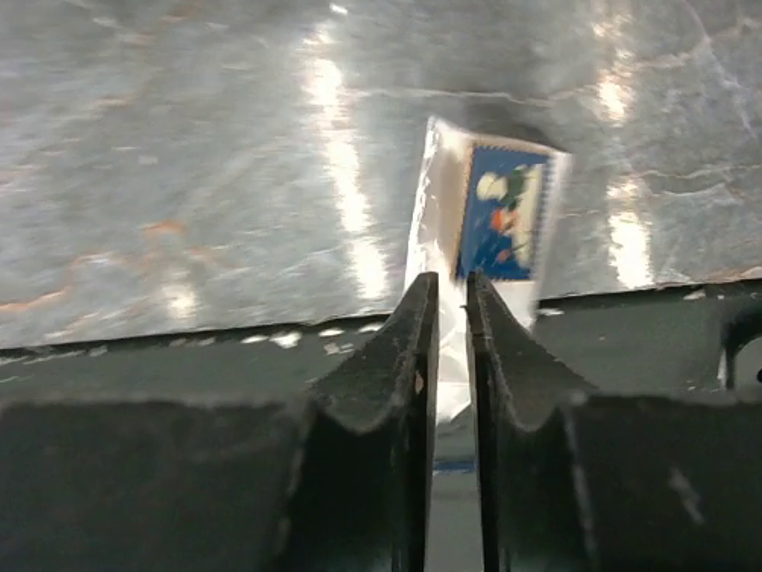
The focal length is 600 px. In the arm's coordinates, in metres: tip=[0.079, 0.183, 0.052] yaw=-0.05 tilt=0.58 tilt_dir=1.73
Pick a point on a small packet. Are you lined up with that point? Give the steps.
Small packet: pixel (488, 194)
Going straight down, the gripper lands at: (458, 269)
Gap right in the picture ≈ 0.007 m
Gap up in the picture ≈ 0.017 m
Picture right, in the arm's axes = (cos(yaw), sin(yaw)) = (cos(-0.05), sin(-0.05)) = (0.999, -0.050)
Picture up, in the arm's axes = (-sin(yaw), cos(yaw)) = (0.050, 0.999)
Move = gap right · picture right + gap up · picture up = 0.007 · (0.999, -0.050) + 0.017 · (0.050, 0.999) = (0.008, 0.017) m
Target = tip + move = (0.079, 0.183) + (0.008, 0.017) = (0.087, 0.200) m
Distance to move = √(0.008² + 0.017²) = 0.019 m
Lined up (within 0.02 m)? 0.019 < 0.02, so yes
